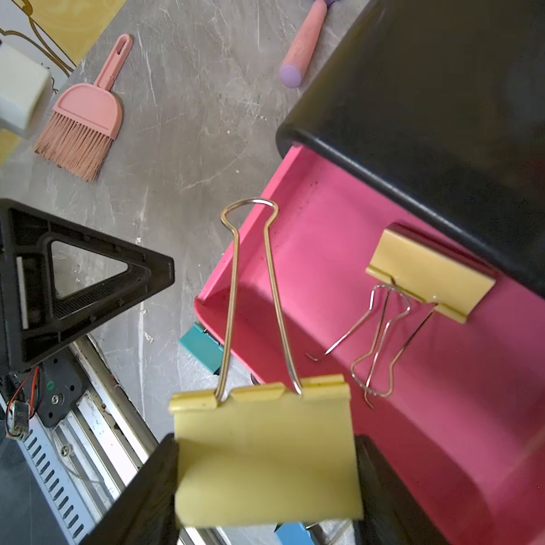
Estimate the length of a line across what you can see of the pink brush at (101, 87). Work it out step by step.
Actual size ≈ 20.0 cm
Edge pixels: (62, 167), (128, 35)
Apparent size = √((128 − 62)² + (167 − 35)²) = 148 px
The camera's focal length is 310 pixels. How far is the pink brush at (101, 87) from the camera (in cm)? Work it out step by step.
Distance from the camera = focal length × actual size ÷ apparent size = 310 × 20.0 ÷ 148 = 41.9 cm
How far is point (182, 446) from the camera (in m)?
0.083
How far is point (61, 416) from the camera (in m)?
0.350
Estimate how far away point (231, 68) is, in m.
0.379
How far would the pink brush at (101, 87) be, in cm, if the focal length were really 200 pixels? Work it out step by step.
Distance from the camera = focal length × actual size ÷ apparent size = 200 × 20.0 ÷ 148 = 27.0 cm
